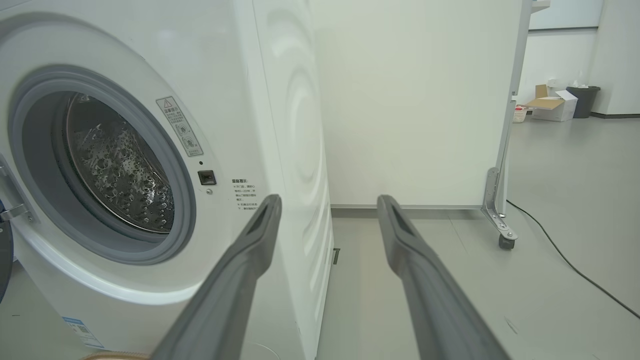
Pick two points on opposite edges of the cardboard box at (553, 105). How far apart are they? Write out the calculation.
Real size ≈ 48.5 cm
Opposite edges: (533, 100), (574, 110)
Apparent size = √((574 - 533)² + (110 - 100)²) = 42 px
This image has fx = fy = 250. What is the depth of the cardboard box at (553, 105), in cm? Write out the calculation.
Distance from the camera = focal length · real size / apparent size = 250 · 48.5 / 42 = 288.7 cm
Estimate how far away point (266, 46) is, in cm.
30.6
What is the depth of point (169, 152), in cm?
33.6
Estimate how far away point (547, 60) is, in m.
3.011
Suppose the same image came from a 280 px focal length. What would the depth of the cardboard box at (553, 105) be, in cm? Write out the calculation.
Distance from the camera = focal length · real size / apparent size = 280 · 48.5 / 42 = 323.3 cm
